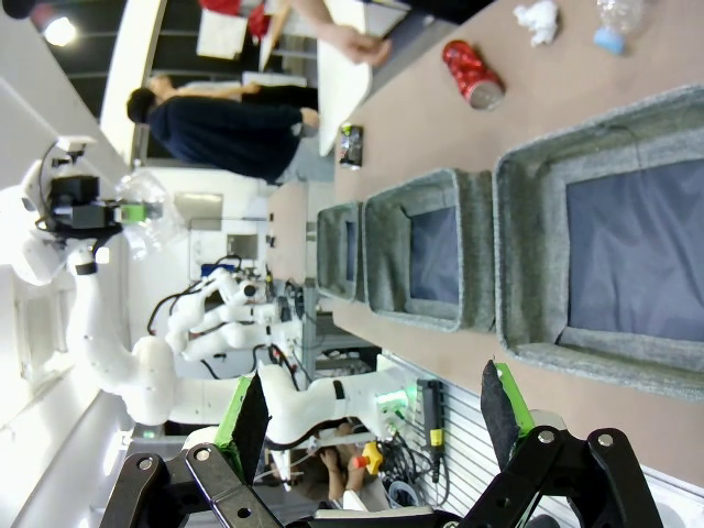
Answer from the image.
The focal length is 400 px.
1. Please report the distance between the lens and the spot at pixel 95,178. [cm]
49.9 cm
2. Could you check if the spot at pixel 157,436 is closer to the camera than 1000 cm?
yes
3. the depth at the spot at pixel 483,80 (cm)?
49.1 cm
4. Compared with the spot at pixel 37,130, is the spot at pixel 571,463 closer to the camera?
yes
